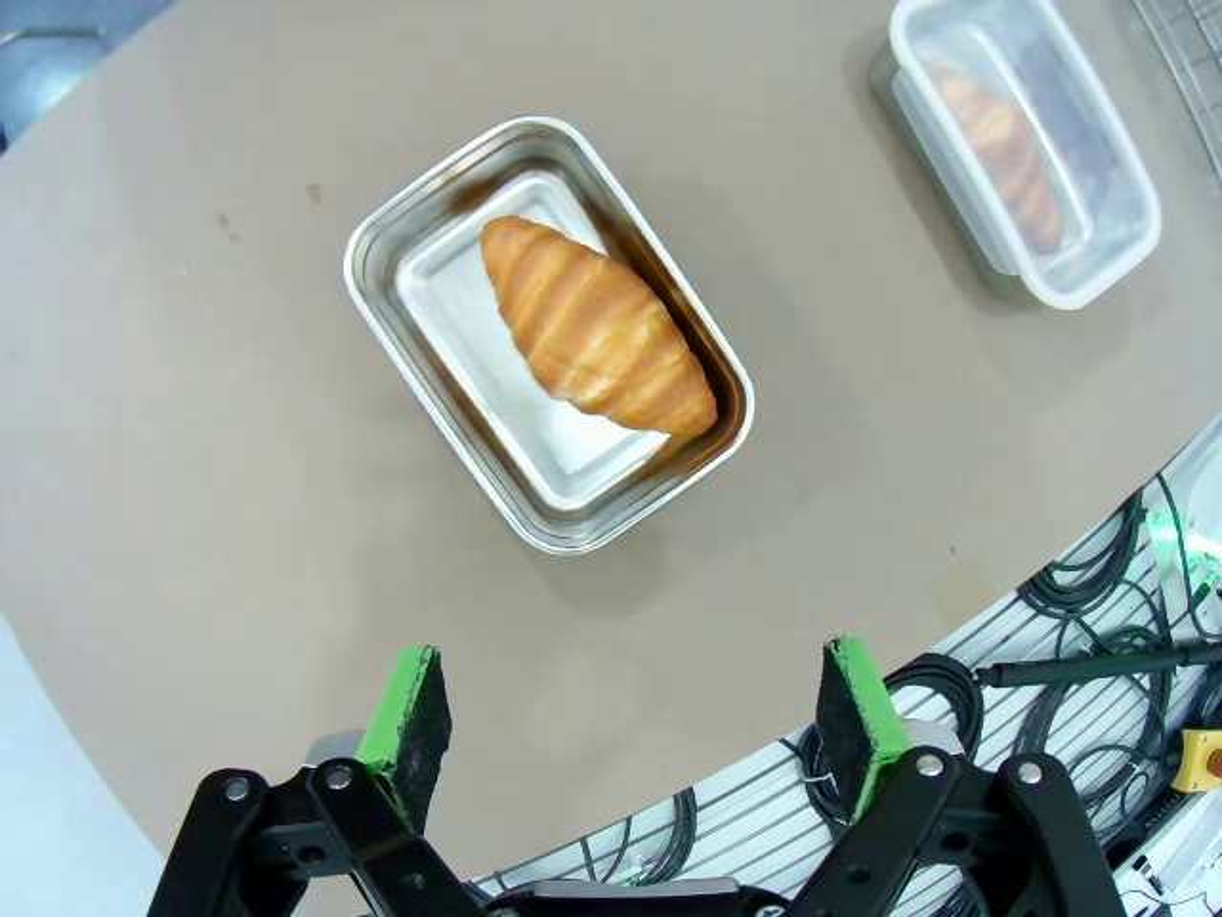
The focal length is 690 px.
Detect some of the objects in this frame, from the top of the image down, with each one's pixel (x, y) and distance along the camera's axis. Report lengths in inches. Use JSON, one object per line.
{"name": "clear plastic container", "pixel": [1001, 100], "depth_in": 12.2}
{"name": "croissant", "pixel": [1005, 140], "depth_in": 12.0}
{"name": "croissant", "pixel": [589, 329], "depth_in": 12.2}
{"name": "silver metal tray", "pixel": [566, 480], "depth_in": 14.4}

